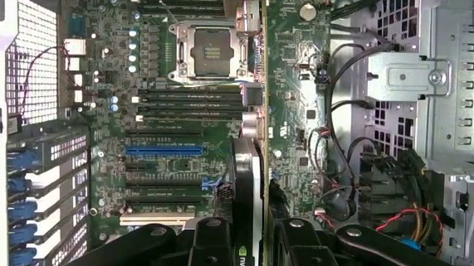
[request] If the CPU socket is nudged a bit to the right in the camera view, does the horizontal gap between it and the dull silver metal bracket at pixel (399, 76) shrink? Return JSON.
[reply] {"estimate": "yes"}
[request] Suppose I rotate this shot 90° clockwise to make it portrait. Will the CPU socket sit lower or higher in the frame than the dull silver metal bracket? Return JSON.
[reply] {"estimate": "higher"}
